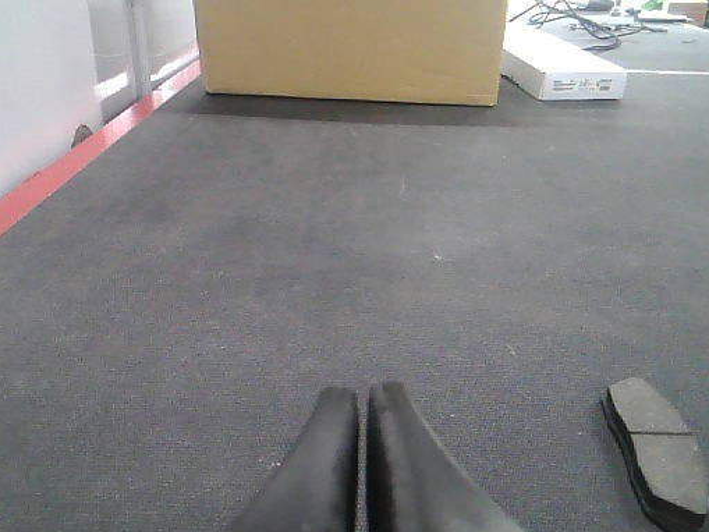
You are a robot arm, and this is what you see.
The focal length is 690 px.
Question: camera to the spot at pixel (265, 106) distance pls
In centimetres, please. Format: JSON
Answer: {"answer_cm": 102.7}

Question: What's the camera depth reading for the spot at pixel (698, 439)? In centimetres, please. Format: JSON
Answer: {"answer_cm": 36.9}

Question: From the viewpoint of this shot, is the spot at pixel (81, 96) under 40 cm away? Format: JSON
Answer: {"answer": false}

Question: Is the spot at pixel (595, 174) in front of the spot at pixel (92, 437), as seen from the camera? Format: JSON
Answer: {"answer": false}

